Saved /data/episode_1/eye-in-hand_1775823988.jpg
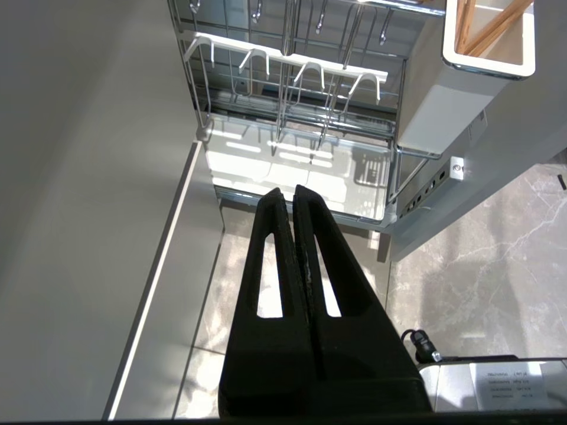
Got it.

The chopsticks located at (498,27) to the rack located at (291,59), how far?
20.5 centimetres.
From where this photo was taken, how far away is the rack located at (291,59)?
44.8 centimetres.
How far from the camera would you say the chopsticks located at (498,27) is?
37.4 centimetres.
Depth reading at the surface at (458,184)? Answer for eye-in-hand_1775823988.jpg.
50.2 centimetres.
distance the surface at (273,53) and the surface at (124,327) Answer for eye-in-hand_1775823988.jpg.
34.1 centimetres.
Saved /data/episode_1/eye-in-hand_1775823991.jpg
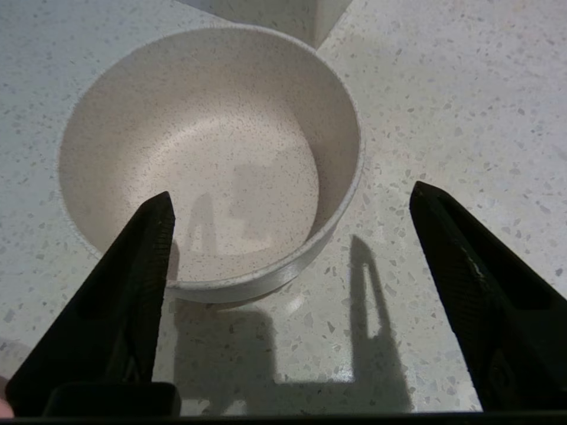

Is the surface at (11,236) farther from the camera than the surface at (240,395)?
Yes.
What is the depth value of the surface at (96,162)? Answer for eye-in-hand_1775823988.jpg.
23.7 centimetres.
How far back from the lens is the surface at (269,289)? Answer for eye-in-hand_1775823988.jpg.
87.7 centimetres.
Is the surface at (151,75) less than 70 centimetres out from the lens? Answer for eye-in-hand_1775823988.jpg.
Yes.
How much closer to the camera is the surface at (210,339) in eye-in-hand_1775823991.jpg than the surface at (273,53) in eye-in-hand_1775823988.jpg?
27.4 centimetres.
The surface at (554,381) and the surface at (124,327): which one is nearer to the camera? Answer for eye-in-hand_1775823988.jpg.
The surface at (124,327).
